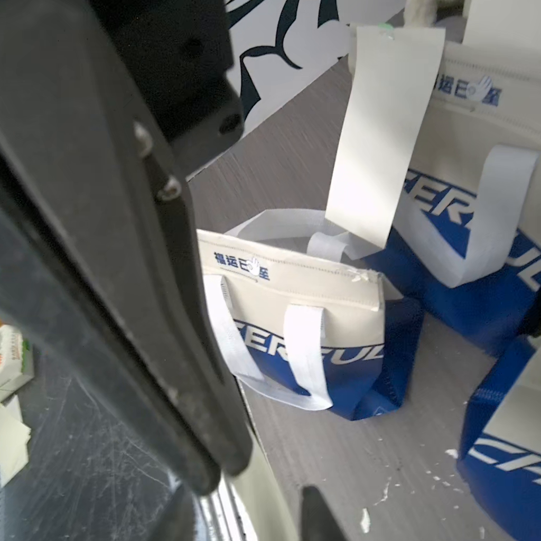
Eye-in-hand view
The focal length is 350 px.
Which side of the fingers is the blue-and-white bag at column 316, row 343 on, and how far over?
right by 4 cm
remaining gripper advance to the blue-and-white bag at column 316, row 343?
14 cm
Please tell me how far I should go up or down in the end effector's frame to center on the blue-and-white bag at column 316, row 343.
down by 4 cm
